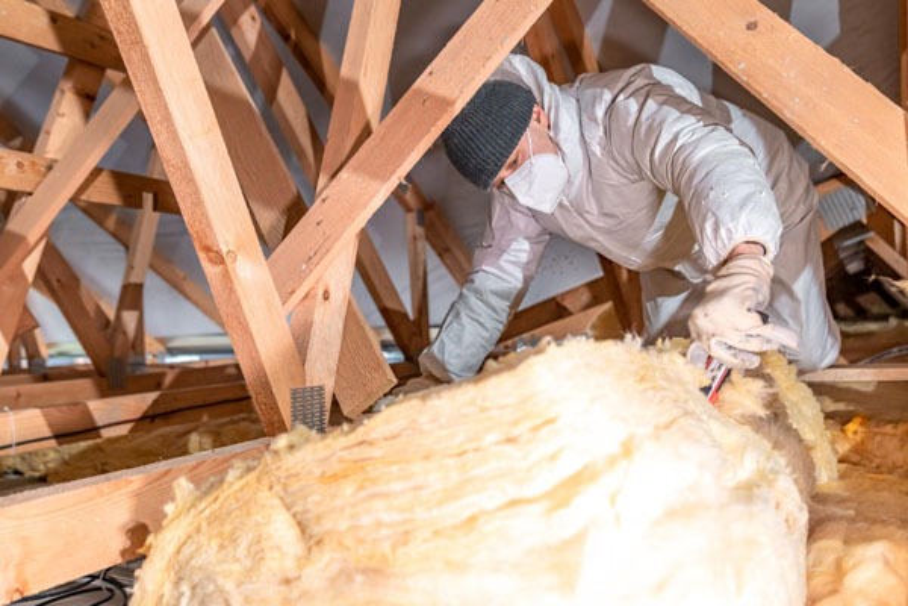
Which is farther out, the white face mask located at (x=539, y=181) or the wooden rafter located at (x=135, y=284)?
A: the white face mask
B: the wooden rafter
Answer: B
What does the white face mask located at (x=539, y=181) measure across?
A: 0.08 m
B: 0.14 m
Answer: B
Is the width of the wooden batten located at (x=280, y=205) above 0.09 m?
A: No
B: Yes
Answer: B
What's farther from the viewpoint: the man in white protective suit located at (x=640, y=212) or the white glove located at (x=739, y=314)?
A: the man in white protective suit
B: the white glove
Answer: A
